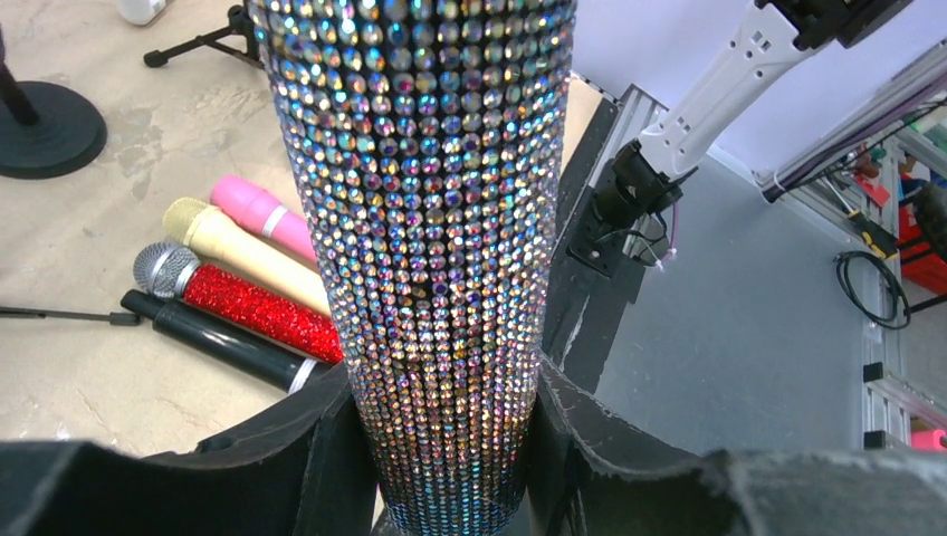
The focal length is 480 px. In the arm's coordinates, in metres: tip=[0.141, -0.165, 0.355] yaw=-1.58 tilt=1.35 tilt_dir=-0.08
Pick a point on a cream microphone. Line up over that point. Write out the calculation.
Cream microphone: at (199, 226)
Where the gripper would land: (350, 471)
Error right in the image ≈ -0.168 m
Error up in the image ≈ 0.196 m
Image right, in the arm's axes = (cos(yaw), sin(yaw)) = (cos(-1.58), sin(-1.58)) = (-0.009, -1.000)
Image up, in the arm's axes = (-sin(yaw), cos(yaw)) = (1.000, -0.009)
Move = error right × image right + error up × image up = -0.168 × (-0.009, -1.000) + 0.196 × (1.000, -0.009) = (0.198, 0.166) m
New position = tip + move = (0.141, -0.165) + (0.198, 0.166) = (0.339, 0.001) m
Length of the move = √(0.198² + 0.166²) = 0.258 m
Lined up to begin with (within 0.02 m)? 0.258 ≥ 0.02, so no
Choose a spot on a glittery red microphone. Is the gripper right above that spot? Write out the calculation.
Glittery red microphone: at (172, 276)
Where the gripper would land: (350, 471)
Error right in the image ≈ -0.175 m
Error up in the image ≈ 0.143 m
Image right, in the arm's axes = (cos(yaw), sin(yaw)) = (cos(-1.58), sin(-1.58)) = (-0.009, -1.000)
Image up, in the arm's axes = (-sin(yaw), cos(yaw)) = (1.000, -0.009)
Move = error right × image right + error up × image up = -0.175 × (-0.009, -1.000) + 0.143 × (1.000, -0.009) = (0.145, 0.174) m
New position = tip + move = (0.141, -0.165) + (0.145, 0.174) = (0.286, 0.009) m
Length of the move = √(0.145² + 0.174²) = 0.226 m
Lined up (within 0.02 m)? 0.226 ≥ 0.02, so no
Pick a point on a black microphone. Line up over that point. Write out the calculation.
Black microphone: at (208, 334)
Where the gripper would land: (350, 471)
Error right in the image ≈ -0.138 m
Error up in the image ≈ 0.101 m
Image right, in the arm's axes = (cos(yaw), sin(yaw)) = (cos(-1.58), sin(-1.58)) = (-0.009, -1.000)
Image up, in the arm's axes = (-sin(yaw), cos(yaw)) = (1.000, -0.009)
Move = error right × image right + error up × image up = -0.138 × (-0.009, -1.000) + 0.101 × (1.000, -0.009) = (0.102, 0.137) m
New position = tip + move = (0.141, -0.165) + (0.102, 0.137) = (0.243, -0.028) m
Length of the move = √(0.102² + 0.137²) = 0.171 m
Lined up to begin with (within 0.02 m)? 0.171 ≥ 0.02, so no
